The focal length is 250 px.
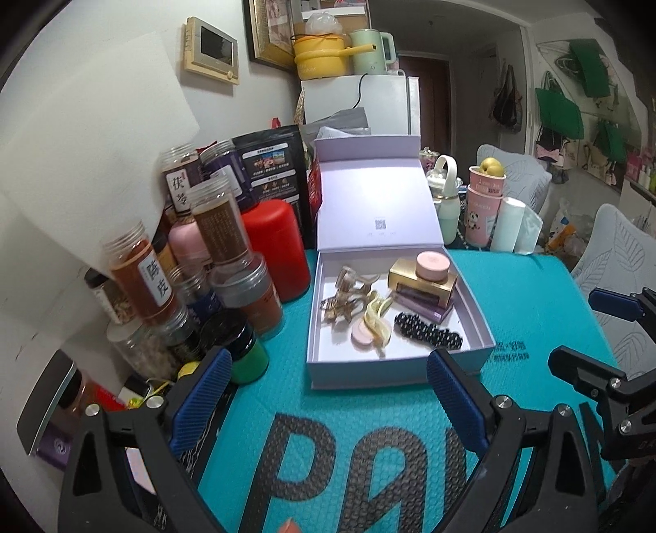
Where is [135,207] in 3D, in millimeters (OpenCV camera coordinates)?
(-243, -89, 242)

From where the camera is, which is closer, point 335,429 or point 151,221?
point 335,429

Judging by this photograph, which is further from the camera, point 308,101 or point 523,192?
point 308,101

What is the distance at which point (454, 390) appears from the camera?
8.0 cm

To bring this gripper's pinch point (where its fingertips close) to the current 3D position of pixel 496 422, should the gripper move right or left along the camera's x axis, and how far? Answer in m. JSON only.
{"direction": "right", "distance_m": 0.055}

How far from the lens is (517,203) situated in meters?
0.408

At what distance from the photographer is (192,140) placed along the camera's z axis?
14.13 inches

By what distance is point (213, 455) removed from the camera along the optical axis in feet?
0.713

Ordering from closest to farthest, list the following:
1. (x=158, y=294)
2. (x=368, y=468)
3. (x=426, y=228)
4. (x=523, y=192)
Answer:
1. (x=368, y=468)
2. (x=158, y=294)
3. (x=426, y=228)
4. (x=523, y=192)

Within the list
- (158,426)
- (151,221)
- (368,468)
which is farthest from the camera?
(151,221)

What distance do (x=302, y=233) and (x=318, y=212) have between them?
67 millimetres

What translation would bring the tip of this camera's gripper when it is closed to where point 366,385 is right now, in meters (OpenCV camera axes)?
(0.048, 0.094, 0.148)

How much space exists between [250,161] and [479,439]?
1.507 feet

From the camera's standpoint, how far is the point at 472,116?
2.161 meters

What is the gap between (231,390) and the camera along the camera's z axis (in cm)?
29.2

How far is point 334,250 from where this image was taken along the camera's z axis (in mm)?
424

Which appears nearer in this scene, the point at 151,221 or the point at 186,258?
the point at 151,221

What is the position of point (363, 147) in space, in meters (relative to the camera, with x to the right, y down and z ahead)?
(0.078, -0.272, 0.475)

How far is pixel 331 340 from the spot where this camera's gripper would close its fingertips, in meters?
0.219

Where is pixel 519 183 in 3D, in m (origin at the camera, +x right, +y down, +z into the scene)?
(0.619, -0.303, 0.590)

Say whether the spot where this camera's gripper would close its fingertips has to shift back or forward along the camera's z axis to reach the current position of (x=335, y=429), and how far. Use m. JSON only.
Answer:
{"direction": "forward", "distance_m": 0.112}

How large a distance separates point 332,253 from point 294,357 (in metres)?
0.186

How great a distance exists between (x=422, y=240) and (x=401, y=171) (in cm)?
16.4

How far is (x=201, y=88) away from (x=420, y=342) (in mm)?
668

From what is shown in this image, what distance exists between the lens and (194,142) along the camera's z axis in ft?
1.393

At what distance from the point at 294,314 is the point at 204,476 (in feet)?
0.914

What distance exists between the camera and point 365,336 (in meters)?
0.326
